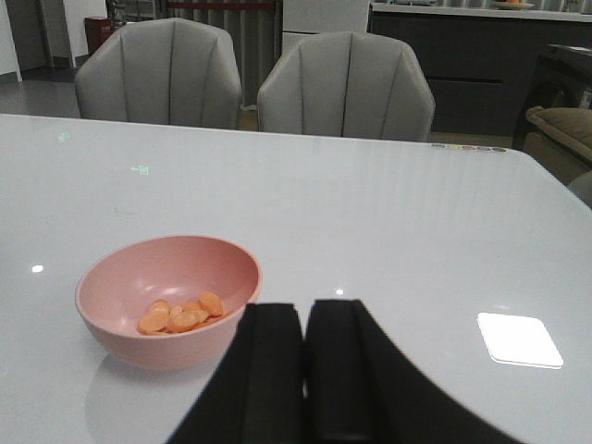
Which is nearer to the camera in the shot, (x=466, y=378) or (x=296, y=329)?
(x=296, y=329)

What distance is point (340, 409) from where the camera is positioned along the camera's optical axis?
83 millimetres

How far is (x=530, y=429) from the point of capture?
30.9 centimetres

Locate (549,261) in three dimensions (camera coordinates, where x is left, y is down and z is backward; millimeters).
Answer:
(-286, 56, -512)

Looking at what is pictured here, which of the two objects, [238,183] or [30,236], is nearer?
[30,236]

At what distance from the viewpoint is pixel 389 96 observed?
1271 millimetres

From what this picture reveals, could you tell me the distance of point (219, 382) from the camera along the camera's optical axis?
0.086 m

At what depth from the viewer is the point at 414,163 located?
78.4 centimetres

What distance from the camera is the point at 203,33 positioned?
1355 millimetres

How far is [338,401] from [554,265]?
50.2 centimetres

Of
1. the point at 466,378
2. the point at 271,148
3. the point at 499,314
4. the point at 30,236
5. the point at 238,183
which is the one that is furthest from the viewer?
the point at 271,148

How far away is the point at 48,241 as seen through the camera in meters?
0.500

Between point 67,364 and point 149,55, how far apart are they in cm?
121.5

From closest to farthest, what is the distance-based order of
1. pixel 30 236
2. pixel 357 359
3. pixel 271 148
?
pixel 357 359, pixel 30 236, pixel 271 148

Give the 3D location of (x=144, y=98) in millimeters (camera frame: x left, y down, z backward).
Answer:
(453, -344, -1396)

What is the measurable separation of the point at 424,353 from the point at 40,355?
0.298m

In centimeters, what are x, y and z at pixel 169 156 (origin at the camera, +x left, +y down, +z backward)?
(20.7, -9.1, -76.4)

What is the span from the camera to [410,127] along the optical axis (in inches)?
48.19

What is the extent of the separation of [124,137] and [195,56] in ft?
1.978

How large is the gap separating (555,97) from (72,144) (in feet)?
5.873

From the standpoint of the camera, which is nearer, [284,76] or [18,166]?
[18,166]

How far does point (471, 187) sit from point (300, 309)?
0.408 metres

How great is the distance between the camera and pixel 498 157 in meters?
0.826
